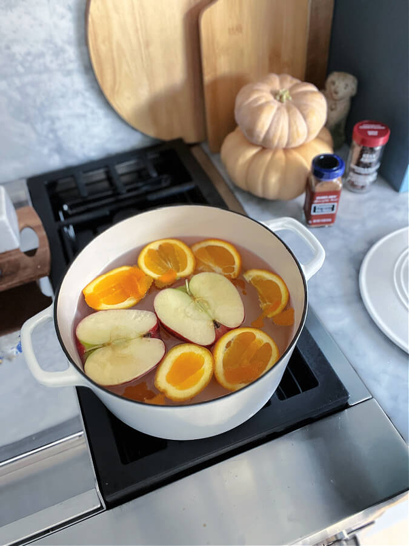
Question: How far does the white pumpkin located at column 271, row 165 lie from the point of view of this shot?
a. 1.92 metres b. 1.30 metres c. 0.89 metres
Answer: c

Question: How far from the camera would you say the small ceramic figurine located at column 339, row 103 is?
a. 0.97 metres b. 0.68 metres c. 0.47 metres
Answer: a

Question: The second white pumpkin located at column 280, row 111 or the apple half located at column 200, row 308, farther from camera?
a. the second white pumpkin b. the apple half
Answer: a

